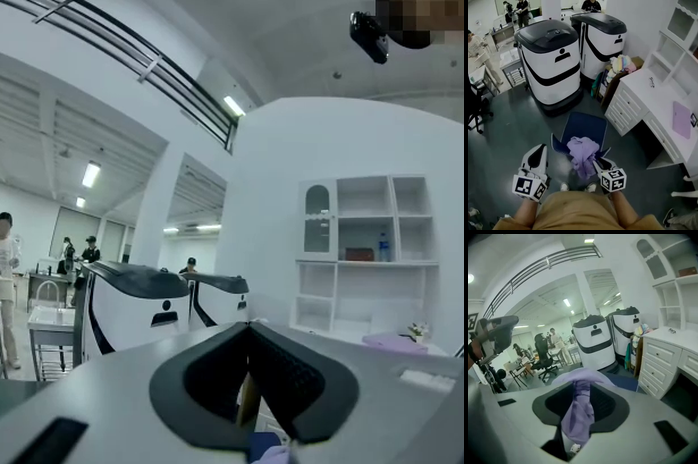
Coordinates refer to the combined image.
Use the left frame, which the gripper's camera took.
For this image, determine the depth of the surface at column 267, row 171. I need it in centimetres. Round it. 202 cm.
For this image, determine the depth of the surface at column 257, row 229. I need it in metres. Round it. 1.89 m.
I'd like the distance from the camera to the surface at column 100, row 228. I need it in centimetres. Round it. 555 cm.
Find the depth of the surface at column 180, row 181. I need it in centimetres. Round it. 307 cm.
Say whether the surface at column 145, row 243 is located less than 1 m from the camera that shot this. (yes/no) No.
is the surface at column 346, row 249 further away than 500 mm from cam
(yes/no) Yes.
